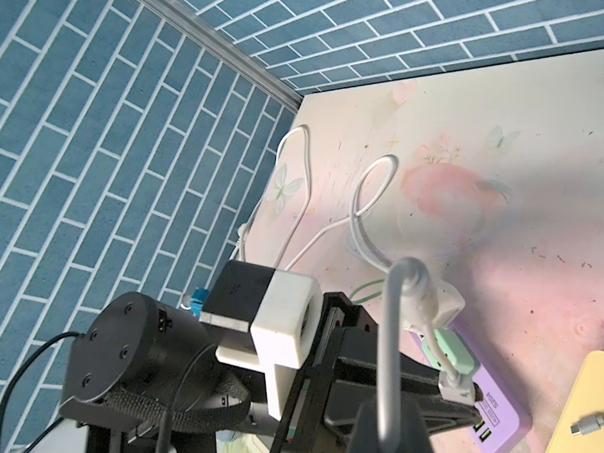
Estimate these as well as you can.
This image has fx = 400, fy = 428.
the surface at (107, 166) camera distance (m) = 0.790
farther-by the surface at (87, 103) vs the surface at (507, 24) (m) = 0.305
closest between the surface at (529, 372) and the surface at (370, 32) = surface at (529, 372)
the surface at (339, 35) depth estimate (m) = 0.641
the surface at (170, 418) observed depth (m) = 0.245
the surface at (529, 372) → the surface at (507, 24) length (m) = 0.388
